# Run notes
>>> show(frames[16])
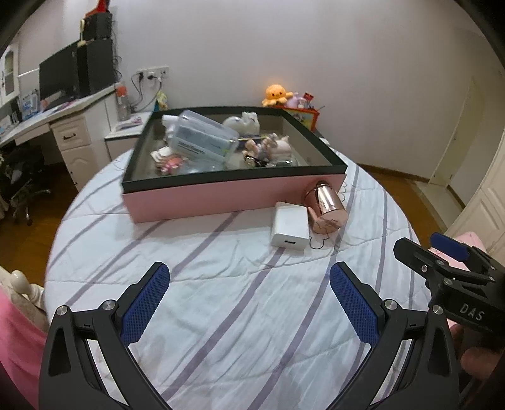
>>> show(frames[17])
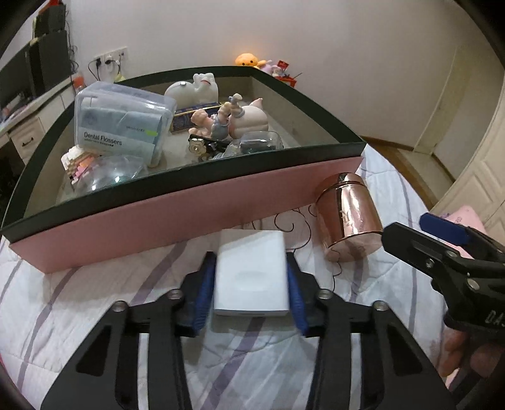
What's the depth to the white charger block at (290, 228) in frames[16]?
20.2 cm
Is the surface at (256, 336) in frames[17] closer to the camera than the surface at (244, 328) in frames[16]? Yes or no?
Yes
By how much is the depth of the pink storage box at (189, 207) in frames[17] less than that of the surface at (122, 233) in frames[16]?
8.7 cm
